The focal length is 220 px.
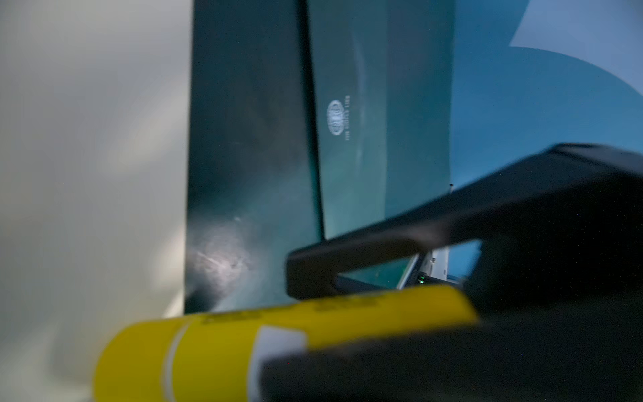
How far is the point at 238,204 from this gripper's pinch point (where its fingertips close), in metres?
0.067

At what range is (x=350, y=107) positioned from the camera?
0.163 meters

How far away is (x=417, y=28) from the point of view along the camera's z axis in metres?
0.240

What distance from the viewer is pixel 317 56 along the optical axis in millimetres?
131

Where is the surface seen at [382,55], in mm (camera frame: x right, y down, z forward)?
(55, -126, 190)

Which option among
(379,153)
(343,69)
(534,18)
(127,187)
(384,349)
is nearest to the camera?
(384,349)

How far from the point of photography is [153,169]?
0.078 meters

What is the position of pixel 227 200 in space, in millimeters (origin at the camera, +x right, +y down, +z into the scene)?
(-41, -6, 102)

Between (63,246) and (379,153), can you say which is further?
(379,153)

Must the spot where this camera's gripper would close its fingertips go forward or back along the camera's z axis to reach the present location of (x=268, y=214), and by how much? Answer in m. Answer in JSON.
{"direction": "forward", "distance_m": 0.026}

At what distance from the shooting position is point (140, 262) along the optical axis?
0.078m

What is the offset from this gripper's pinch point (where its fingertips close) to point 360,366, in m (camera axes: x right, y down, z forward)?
(0.008, -0.022, -0.050)

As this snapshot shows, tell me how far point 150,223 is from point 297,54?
4.12 inches

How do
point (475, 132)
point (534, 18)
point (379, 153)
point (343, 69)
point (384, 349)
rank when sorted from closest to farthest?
point (384, 349)
point (343, 69)
point (379, 153)
point (534, 18)
point (475, 132)

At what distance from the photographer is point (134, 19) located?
0.069 m

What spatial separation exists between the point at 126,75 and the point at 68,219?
0.141 ft

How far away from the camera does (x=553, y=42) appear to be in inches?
13.30

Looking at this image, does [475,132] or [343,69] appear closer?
[343,69]

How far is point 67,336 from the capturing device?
0.066 m

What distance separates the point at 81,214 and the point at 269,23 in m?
0.103

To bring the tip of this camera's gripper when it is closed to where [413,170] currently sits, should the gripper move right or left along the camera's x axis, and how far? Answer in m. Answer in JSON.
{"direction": "right", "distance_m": 0.125}

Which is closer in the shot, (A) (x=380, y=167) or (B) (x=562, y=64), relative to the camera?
(A) (x=380, y=167)

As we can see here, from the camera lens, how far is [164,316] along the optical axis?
87 millimetres

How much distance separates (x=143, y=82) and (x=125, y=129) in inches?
0.60

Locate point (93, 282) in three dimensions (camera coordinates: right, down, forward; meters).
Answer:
(-0.070, 0.019, 0.069)

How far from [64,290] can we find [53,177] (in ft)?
0.100

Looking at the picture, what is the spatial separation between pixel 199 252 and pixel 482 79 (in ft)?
1.668
